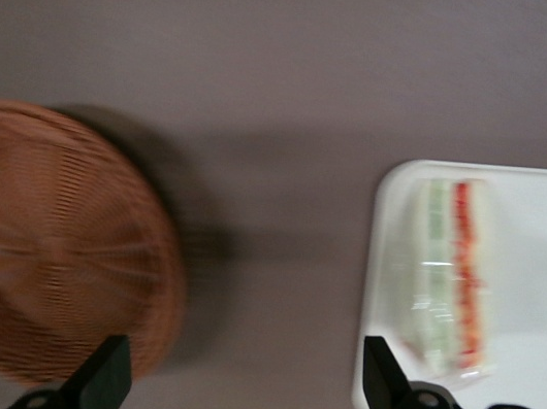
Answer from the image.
- What depth does the camera see the sandwich seen at <449, 277> at? A rough figure will do. Tell me briefly.
- Approximately 13 inches.
- In the actual world, the basket seen at <46, 240> is how far from the sandwich seen at <449, 277>? A rough figure will do. Tell me briefly.
- ~15 inches
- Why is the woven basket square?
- It isn't square; it's round.
- Is it the basket seen at <46, 240> or the surface at <294, 30> that's farther from the camera? Tell me briefly.
- That would be the basket seen at <46, 240>.
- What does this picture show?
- It shows a round wicker basket and a white tray holding a clear-wrapped item that looks like a sandwich, with black gripper fingers at the bottom.
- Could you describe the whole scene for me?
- A round, reddish-brown woven basket sits on the left of a plain greyish surface, and a white tray sits on the right. On the tray is what looks like a sandwich in clear wrapping, with pale green and red layers. Two dark gripper fingers reach in from the bottom edge.
